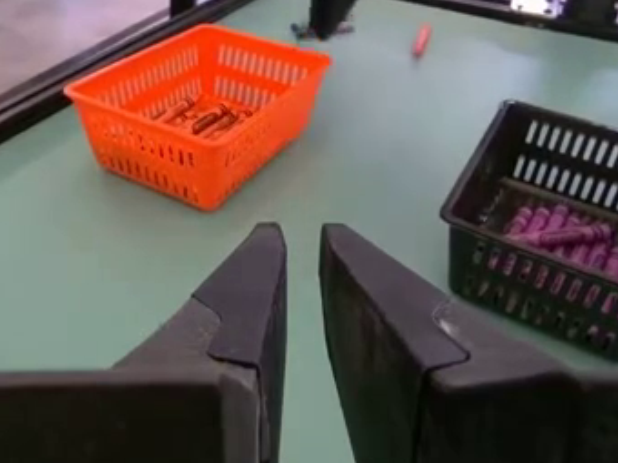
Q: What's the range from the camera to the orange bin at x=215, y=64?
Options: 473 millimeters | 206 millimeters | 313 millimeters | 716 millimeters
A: 473 millimeters
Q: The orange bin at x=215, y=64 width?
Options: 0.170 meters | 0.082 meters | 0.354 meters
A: 0.170 meters
